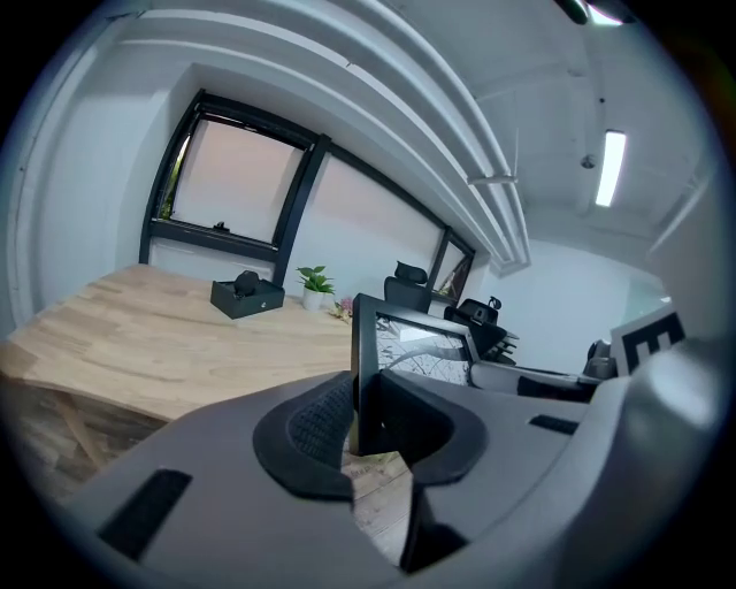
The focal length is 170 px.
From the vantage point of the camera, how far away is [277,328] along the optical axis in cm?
50.6

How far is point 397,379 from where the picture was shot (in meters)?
0.094

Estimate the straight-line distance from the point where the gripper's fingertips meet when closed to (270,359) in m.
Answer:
0.359

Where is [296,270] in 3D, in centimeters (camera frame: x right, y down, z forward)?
(-50.8, -14.2, 119.9)

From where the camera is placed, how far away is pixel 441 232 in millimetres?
1946

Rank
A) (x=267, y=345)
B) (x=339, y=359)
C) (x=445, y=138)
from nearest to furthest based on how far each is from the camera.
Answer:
(x=267, y=345) < (x=339, y=359) < (x=445, y=138)

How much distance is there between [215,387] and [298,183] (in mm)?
1138

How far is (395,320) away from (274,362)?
34.9 cm

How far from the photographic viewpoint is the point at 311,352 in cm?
44.9

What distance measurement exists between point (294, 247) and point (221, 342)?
92.4cm

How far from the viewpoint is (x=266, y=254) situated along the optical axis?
39.84 inches

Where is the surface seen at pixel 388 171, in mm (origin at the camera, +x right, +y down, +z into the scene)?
(172, -942, 1216)

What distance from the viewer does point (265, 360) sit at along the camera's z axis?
0.349 m

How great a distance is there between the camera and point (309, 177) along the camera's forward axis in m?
0.968

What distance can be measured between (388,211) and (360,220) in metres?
0.298

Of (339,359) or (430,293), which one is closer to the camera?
(339,359)

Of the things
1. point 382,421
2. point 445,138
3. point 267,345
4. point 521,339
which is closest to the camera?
point 382,421

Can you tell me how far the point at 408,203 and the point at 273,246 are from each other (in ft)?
4.086

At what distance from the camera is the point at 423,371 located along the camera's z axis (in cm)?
12.9

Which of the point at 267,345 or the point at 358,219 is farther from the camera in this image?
the point at 358,219

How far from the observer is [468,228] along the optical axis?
1717 millimetres

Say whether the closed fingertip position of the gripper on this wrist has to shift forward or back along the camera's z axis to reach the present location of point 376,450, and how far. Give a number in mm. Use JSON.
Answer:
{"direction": "back", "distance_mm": 23}

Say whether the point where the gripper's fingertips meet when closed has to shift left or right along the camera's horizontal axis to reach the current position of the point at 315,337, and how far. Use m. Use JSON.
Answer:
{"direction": "left", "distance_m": 0.172}

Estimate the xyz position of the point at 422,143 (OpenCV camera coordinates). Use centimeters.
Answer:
(40.1, -105.3, 98.8)

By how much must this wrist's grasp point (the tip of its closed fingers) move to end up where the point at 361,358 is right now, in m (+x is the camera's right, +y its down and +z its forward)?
(-0.011, -0.008, 0.001)

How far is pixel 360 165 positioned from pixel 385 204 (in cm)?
40.2
